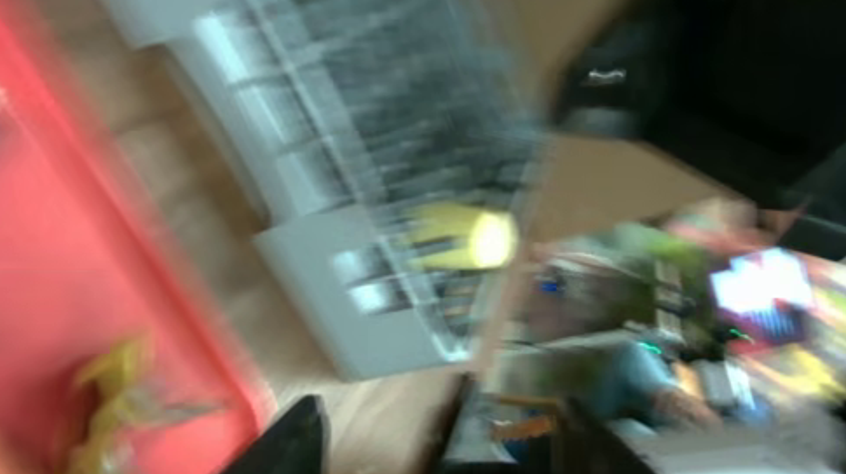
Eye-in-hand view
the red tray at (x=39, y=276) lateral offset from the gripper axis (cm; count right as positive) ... -21.3
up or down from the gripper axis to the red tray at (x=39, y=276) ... down
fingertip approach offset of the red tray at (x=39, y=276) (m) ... 0.180
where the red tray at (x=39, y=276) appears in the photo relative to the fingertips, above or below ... above
